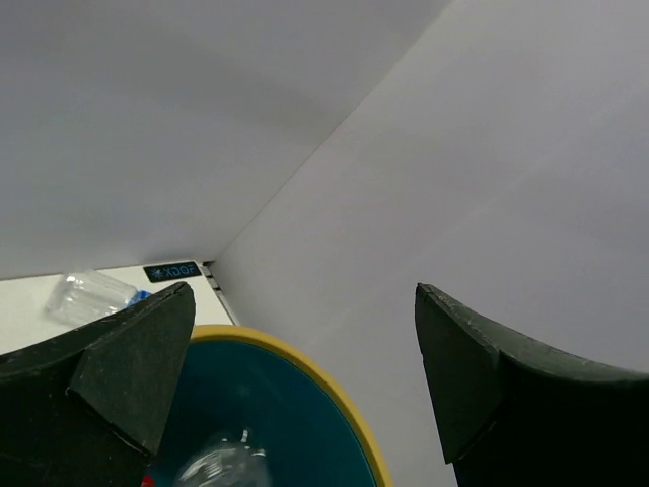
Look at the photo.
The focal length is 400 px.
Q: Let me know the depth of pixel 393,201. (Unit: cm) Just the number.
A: 60.7
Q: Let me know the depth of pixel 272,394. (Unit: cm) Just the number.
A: 35.5
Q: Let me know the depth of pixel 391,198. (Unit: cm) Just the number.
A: 60.9
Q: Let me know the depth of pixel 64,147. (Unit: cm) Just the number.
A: 38.7
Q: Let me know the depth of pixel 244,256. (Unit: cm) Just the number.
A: 76.4
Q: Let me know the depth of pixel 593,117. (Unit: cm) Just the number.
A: 46.9
